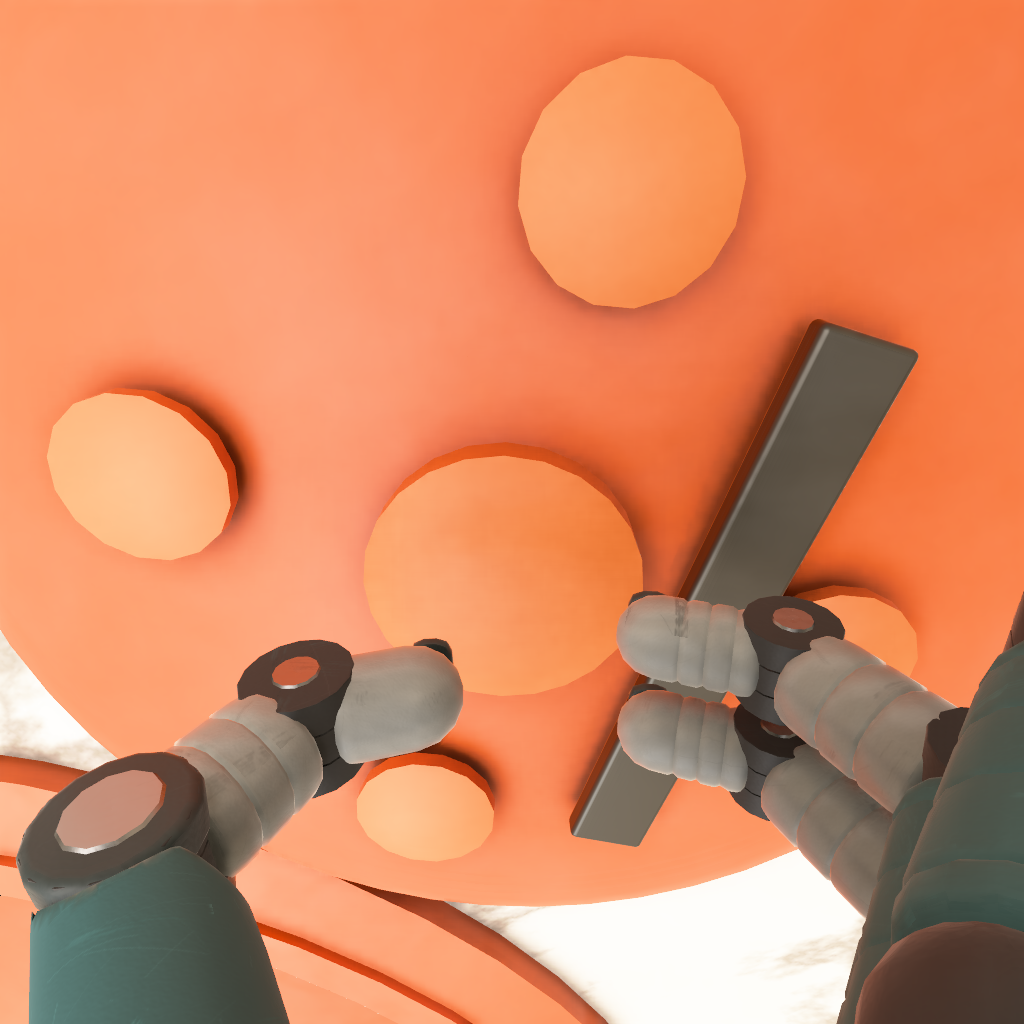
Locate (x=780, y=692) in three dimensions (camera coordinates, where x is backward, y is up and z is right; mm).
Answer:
(-102, -29, 43)

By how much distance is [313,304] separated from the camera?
0.517 ft

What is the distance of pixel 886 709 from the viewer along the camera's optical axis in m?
0.089

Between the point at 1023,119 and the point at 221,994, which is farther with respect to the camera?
the point at 1023,119

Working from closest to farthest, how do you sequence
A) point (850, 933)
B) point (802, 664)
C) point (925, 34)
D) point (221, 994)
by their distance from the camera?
1. point (221, 994)
2. point (802, 664)
3. point (925, 34)
4. point (850, 933)

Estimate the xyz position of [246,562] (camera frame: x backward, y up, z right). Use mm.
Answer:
(-190, -15, -79)

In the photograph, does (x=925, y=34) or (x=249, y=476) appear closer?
(x=925, y=34)

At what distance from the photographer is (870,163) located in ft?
0.466

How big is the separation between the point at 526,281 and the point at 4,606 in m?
0.196

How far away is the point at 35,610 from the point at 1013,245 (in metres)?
0.290

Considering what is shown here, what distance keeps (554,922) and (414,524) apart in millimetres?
238

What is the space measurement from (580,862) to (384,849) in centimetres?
7.6

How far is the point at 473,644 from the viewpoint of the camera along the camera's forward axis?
17.5 centimetres

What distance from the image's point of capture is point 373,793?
21.4 centimetres

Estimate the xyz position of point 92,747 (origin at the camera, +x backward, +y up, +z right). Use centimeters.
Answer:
(-26.0, -9.6, -17.1)

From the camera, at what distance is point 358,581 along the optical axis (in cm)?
18.7

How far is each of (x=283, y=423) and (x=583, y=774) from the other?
153mm

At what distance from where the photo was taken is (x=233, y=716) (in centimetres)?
10.6

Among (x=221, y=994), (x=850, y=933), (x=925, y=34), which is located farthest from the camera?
(x=850, y=933)

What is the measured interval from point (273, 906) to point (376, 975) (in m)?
0.057

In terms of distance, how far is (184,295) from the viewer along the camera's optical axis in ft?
0.520

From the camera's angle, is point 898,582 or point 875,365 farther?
point 898,582

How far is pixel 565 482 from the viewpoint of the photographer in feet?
0.519
